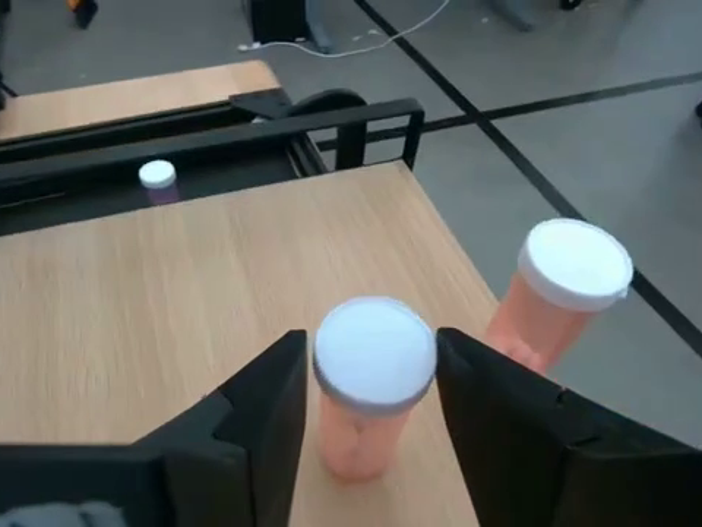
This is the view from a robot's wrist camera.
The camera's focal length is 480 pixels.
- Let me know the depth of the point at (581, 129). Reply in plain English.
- The point at (581, 129) appears at a camera distance of 208 cm.
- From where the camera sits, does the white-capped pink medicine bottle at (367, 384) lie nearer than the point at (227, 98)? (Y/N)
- Y
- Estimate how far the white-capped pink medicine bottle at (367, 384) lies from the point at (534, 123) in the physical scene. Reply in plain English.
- The 3D distance between the point at (534, 123) and the white-capped pink medicine bottle at (367, 384) comes to 223 cm.
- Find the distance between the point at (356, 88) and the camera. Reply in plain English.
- The depth of the point at (356, 88) is 218 cm.
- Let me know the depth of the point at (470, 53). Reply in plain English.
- Relative to the camera, the point at (470, 53) sits at a depth of 248 cm.
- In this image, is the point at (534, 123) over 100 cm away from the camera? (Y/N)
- Y
